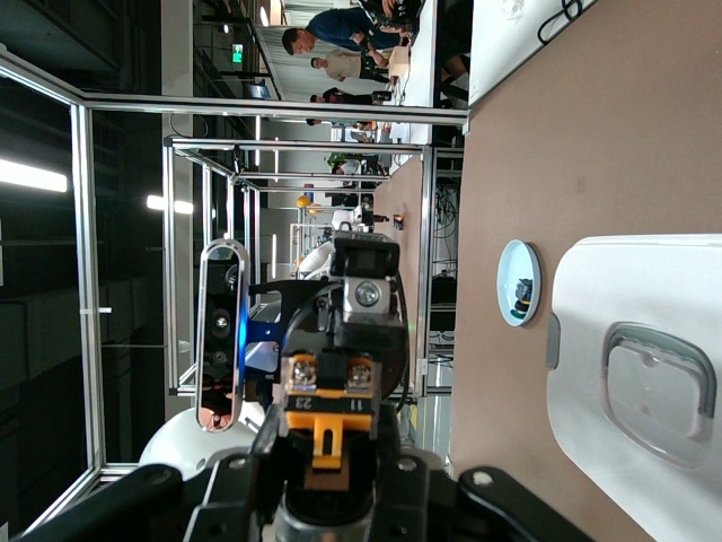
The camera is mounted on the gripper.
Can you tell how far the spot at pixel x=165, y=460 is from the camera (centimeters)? 56.0 centimeters.
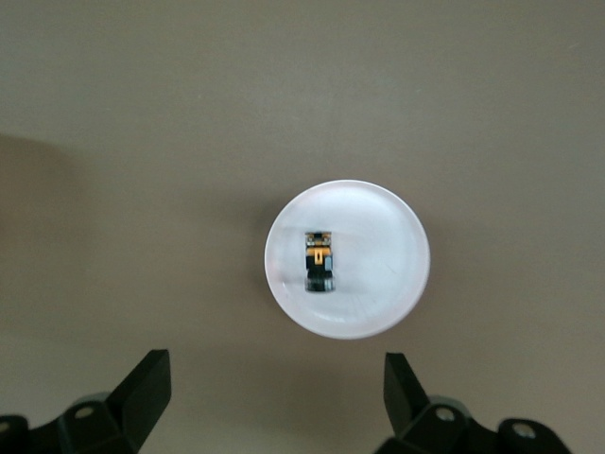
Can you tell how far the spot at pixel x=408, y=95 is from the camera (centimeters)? 39.3 centimeters.
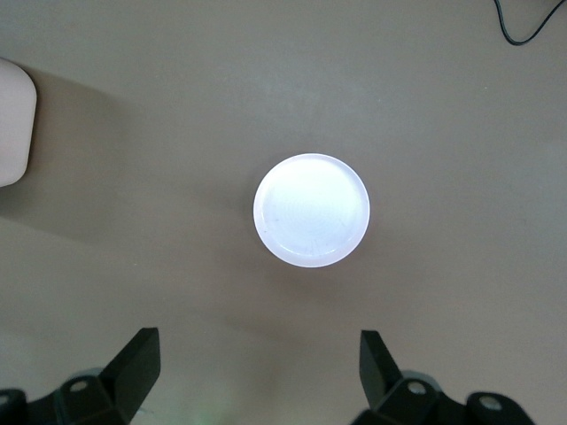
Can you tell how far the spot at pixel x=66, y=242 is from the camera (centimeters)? 59.8 centimeters.
